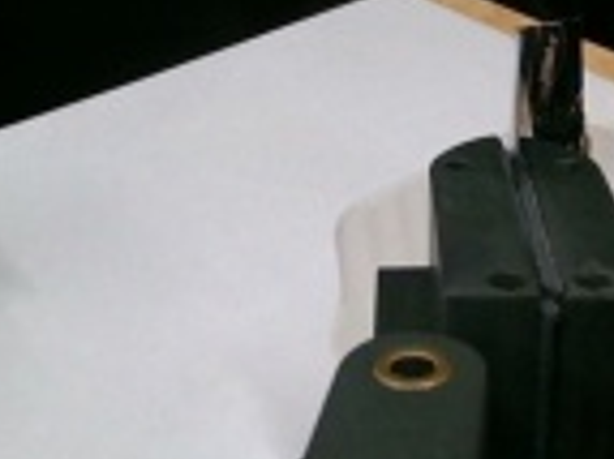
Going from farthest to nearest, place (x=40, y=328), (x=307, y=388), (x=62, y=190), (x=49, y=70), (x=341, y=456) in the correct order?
(x=49, y=70), (x=62, y=190), (x=40, y=328), (x=307, y=388), (x=341, y=456)

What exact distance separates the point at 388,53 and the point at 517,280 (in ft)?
1.92

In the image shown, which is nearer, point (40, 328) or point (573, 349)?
point (573, 349)

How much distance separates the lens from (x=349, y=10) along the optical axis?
28.18 inches

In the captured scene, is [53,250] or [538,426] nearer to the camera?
[538,426]

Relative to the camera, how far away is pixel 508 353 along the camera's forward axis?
0.08 metres

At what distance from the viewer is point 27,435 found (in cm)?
41.1

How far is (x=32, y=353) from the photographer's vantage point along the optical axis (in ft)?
1.49

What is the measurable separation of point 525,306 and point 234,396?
1.133ft

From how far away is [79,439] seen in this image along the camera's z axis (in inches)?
15.97

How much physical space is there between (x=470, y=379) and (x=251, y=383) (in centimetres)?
35.4

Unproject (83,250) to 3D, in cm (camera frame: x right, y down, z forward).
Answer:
(-11.4, 1.0, 50.9)

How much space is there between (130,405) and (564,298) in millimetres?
360

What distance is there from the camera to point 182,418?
0.41 m

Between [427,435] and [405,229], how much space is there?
0.30 metres

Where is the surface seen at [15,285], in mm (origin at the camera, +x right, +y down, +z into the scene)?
(-144, 27, 495)

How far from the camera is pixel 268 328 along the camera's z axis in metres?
0.44

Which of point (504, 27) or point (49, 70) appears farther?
point (49, 70)

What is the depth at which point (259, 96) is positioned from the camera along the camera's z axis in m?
0.62

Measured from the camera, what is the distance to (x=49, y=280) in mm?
493

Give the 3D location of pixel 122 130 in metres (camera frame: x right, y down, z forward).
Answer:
(-0.114, -0.063, 0.605)

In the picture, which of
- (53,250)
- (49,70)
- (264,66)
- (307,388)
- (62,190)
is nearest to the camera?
(307,388)

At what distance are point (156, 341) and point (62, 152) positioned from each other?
19.4 cm
